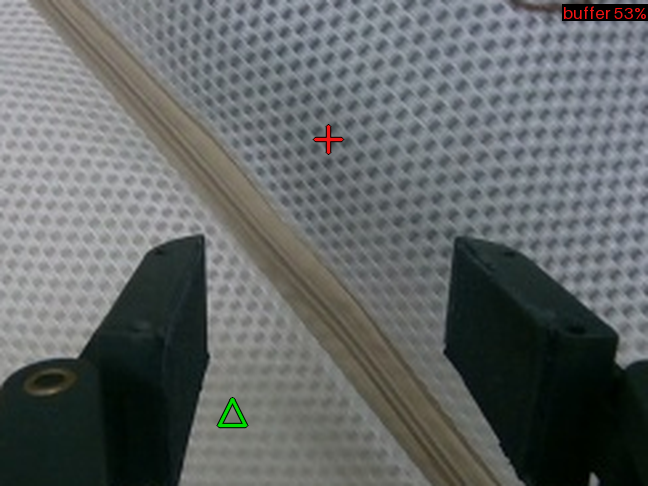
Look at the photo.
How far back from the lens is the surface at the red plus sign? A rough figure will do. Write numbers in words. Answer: one hundred fifty-seven millimetres
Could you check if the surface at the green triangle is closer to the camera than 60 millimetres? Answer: no
